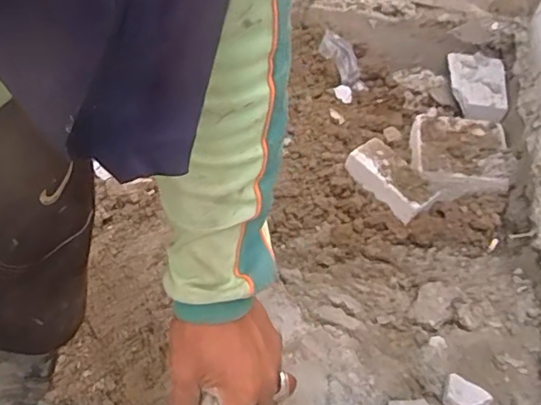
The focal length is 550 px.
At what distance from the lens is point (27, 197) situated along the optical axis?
0.484 meters

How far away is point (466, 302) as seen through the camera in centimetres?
104.9

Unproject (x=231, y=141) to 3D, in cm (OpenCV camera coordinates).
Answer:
(-2.7, -3.9, 35.9)

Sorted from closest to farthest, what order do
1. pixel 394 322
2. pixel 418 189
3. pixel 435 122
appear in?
pixel 394 322 → pixel 418 189 → pixel 435 122

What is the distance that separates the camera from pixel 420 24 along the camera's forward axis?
162.3cm

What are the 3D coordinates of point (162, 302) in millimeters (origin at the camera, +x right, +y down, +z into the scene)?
(-198, 181, 972)

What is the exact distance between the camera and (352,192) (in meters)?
1.306

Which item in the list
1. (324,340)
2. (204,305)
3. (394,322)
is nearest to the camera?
(204,305)

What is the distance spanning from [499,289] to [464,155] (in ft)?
1.267

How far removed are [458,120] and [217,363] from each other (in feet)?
3.973

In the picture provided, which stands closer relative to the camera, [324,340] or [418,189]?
[324,340]

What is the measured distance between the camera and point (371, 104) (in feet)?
5.181

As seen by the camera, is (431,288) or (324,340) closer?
(324,340)

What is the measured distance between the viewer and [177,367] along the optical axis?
42.7 cm

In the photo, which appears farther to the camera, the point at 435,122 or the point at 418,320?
the point at 435,122

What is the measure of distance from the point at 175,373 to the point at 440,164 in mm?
1064

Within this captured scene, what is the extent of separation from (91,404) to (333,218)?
65.1cm

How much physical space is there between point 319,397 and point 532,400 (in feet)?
1.078

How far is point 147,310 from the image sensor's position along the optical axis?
0.987 meters

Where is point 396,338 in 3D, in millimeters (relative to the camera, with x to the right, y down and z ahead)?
(205, 232, 979)

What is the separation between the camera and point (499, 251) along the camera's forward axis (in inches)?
50.12

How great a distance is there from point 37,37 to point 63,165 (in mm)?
312

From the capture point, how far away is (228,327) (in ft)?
1.403
